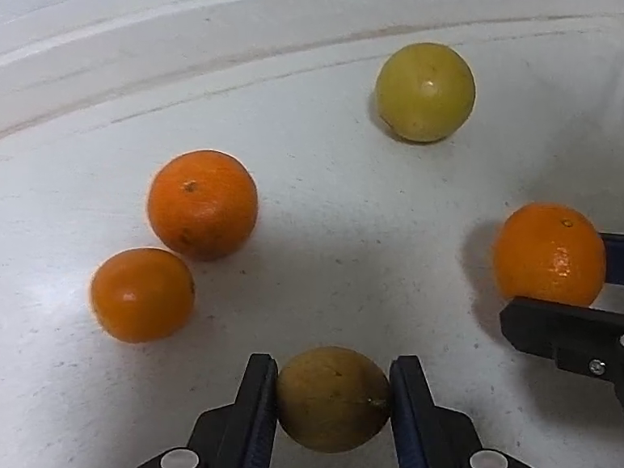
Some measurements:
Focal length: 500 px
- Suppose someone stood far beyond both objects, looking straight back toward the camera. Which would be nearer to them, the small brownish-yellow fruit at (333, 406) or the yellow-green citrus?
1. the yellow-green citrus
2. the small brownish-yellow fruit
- 1. the yellow-green citrus
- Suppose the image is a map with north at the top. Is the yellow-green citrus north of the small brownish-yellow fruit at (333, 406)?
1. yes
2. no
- 1. yes
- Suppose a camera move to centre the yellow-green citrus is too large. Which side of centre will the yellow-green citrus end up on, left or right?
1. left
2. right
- 1. left
